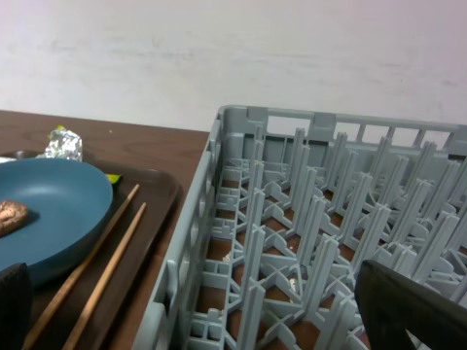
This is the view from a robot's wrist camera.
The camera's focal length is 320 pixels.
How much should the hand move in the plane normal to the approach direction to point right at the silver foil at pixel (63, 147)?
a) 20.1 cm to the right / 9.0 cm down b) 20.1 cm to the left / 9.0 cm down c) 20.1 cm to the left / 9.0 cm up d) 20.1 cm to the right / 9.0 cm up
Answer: b
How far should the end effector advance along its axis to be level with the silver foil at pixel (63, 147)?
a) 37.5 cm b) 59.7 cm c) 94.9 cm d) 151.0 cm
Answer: a
